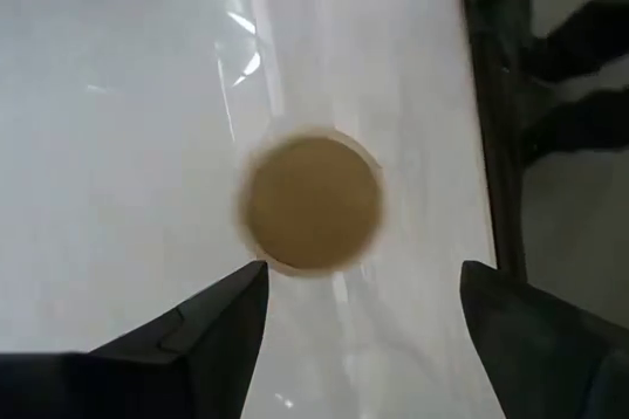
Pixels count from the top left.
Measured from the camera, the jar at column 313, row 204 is 0.147 m away.
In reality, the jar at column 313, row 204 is 0.056 m wide.
